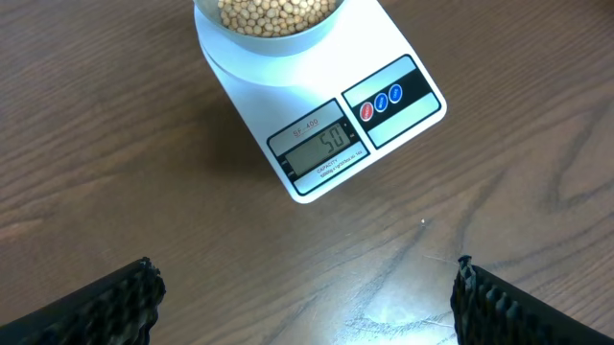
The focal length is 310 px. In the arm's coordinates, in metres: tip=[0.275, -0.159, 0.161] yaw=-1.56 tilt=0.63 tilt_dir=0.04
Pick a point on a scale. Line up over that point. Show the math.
Scale: at (317, 114)
Going straight down, the gripper lands at: (312, 248)
Offset right in the image ≈ 0.003 m
Offset up in the image ≈ 0.108 m
Image right, in the arm's axes = (cos(yaw), sin(yaw)) = (cos(-1.56), sin(-1.56)) = (0.011, -1.000)
Image up, in the arm's axes = (-sin(yaw), cos(yaw)) = (1.000, 0.011)
Move = offset right × image right + offset up × image up = 0.003 × (0.011, -1.000) + 0.108 × (1.000, 0.011) = (0.108, -0.002) m
New position = tip + move = (0.275, -0.159) + (0.108, -0.002) = (0.383, -0.161) m
Distance to move = √(0.108² + (-0.002)²) = 0.108 m
Lined up before the move (within 0.02 m)? 0.108 ≥ 0.02, so no
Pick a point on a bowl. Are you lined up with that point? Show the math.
Bowl: at (271, 28)
Going straight down, the gripper lands at: (312, 248)
Offset right in the image ≈ -0.031 m
Offset up in the image ≈ 0.164 m
Image right, in the arm's axes = (cos(yaw), sin(yaw)) = (cos(-1.56), sin(-1.56)) = (0.011, -1.000)
Image up, in the arm's axes = (-sin(yaw), cos(yaw)) = (1.000, 0.011)
Move = offset right × image right + offset up × image up = -0.031 × (0.011, -1.000) + 0.164 × (1.000, 0.011) = (0.164, 0.033) m
New position = tip + move = (0.275, -0.159) + (0.164, 0.033) = (0.439, -0.126) m
Distance to move = √(0.164² + 0.033²) = 0.167 m
Lined up (within 0.02 m)? 0.167 ≥ 0.02, so no
